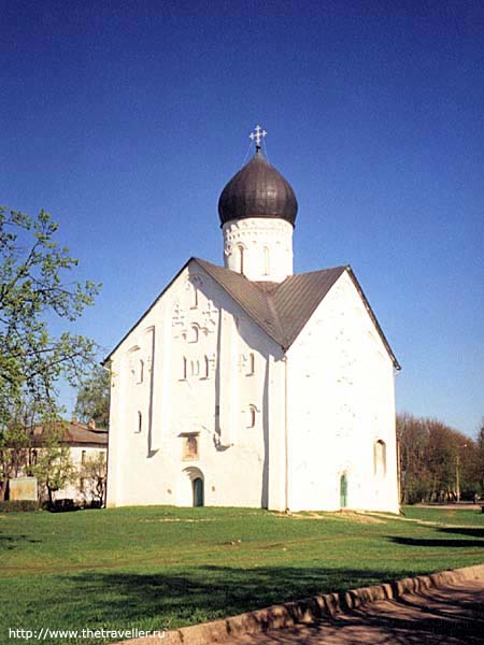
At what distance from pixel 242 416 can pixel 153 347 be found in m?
6.50

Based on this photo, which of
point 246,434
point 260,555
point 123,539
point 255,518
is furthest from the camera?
point 246,434

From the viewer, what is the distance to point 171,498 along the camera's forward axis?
113 feet

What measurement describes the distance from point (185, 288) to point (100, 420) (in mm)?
33603

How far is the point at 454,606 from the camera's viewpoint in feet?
28.1

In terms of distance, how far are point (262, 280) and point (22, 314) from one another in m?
24.5

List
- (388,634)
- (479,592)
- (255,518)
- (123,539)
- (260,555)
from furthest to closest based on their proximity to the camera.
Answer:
(255,518), (123,539), (260,555), (479,592), (388,634)

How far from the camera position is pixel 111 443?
121 ft

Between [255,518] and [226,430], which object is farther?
[226,430]

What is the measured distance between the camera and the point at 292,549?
52.6 ft

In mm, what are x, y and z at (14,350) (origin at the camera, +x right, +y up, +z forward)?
(-4637, -581, 15086)

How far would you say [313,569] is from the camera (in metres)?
11.3

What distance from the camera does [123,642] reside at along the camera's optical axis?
6082 millimetres

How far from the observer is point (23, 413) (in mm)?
16312

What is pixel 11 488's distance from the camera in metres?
36.3

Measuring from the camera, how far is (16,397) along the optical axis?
14695mm

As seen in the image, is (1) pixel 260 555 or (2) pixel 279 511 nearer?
(1) pixel 260 555

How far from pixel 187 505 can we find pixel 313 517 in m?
7.65

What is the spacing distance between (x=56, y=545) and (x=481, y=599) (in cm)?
1007

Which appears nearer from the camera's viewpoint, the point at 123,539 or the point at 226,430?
the point at 123,539

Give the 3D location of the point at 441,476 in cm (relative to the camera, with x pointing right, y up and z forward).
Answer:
(1764, -1365, 6544)

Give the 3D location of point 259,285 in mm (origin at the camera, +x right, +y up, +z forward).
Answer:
(929, 1943, 38750)

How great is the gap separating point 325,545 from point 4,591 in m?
9.60
